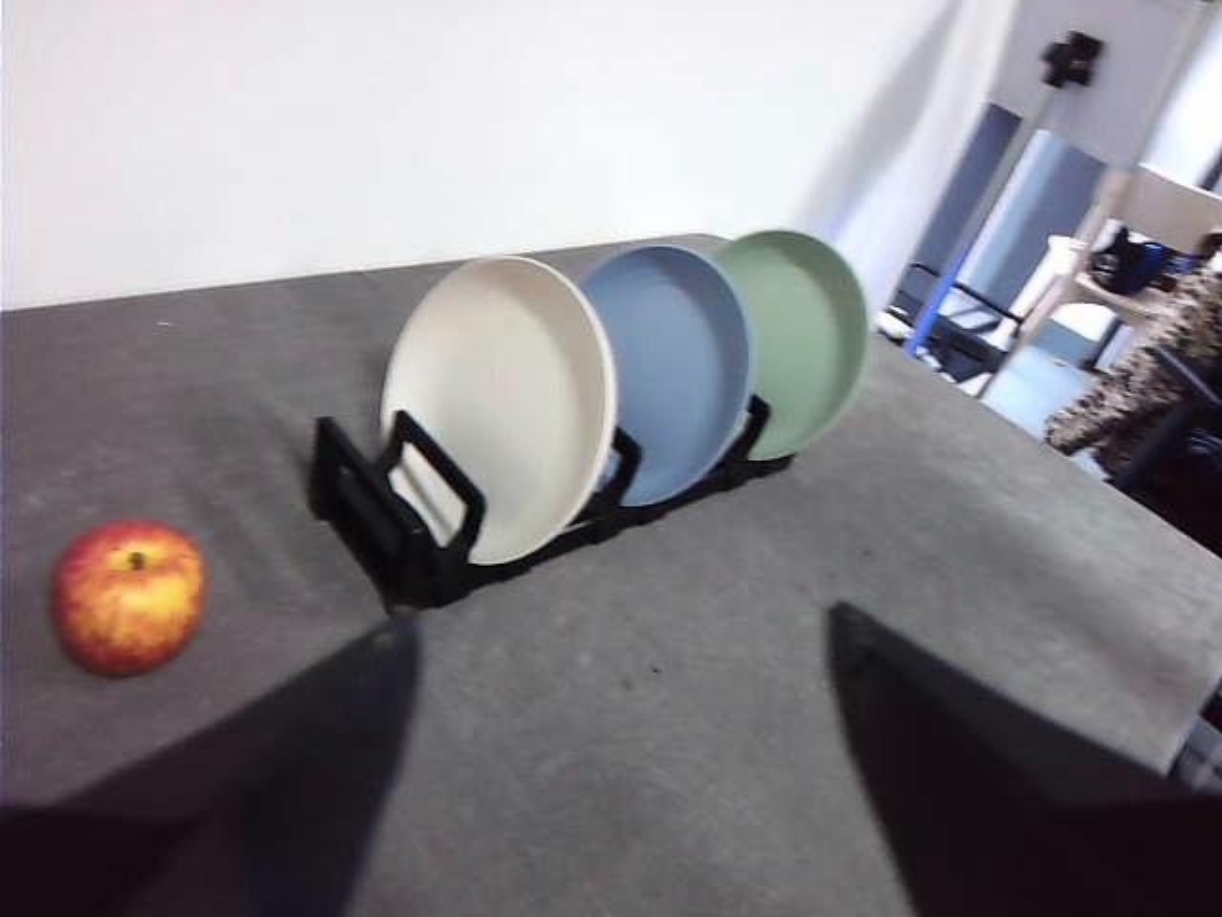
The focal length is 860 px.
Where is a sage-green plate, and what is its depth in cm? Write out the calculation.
Location: (806, 335)
Opposite edges: (783, 232), (814, 436)
Size in the image = √((814 − 783)² + (436 − 232)²) = 206 px
Physical size ≈ 18.5 cm
Distance = focal length × physical size / size in the image = 860 × 18.5 / 206 = 77.2 cm
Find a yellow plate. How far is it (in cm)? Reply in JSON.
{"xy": [501, 405], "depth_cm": 59.1}
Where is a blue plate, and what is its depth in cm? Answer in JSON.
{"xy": [673, 369], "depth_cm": 65.2}
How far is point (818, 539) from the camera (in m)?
0.709
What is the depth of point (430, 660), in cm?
51.4
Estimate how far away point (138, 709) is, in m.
0.446
